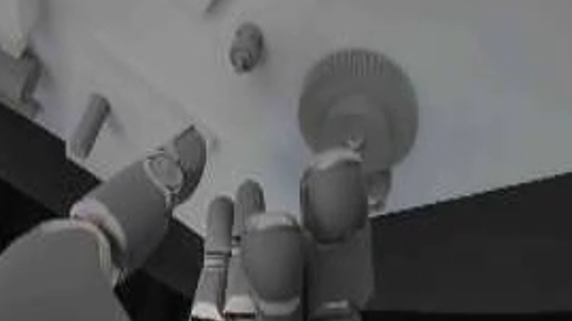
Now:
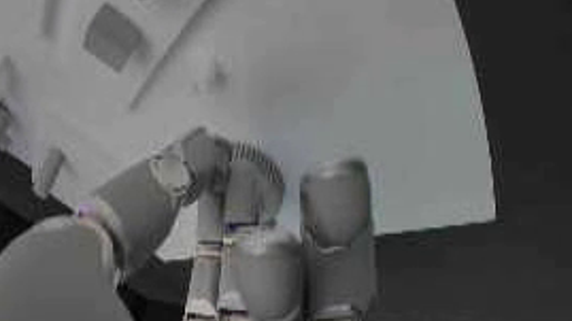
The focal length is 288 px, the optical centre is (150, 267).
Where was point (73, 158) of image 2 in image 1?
[119, 106]
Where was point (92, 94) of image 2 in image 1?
[153, 1]
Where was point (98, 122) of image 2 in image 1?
[158, 46]
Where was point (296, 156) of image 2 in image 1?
[428, 75]
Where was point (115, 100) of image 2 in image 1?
[187, 5]
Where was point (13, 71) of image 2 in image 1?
out of view
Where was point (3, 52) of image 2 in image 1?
out of view
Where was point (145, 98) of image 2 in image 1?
out of view
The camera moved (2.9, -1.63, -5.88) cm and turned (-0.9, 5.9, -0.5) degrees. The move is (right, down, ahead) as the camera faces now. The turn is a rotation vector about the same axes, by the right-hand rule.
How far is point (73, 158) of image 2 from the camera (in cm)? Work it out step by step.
Match in image 1: (119, 106)
Lens distortion: too large to triangulate
Depth by eye ≈ 23.9 cm
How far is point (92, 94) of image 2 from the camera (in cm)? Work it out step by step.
Match in image 1: (153, 1)
Lens distortion: too large to triangulate
Depth by eye ≈ 17.9 cm
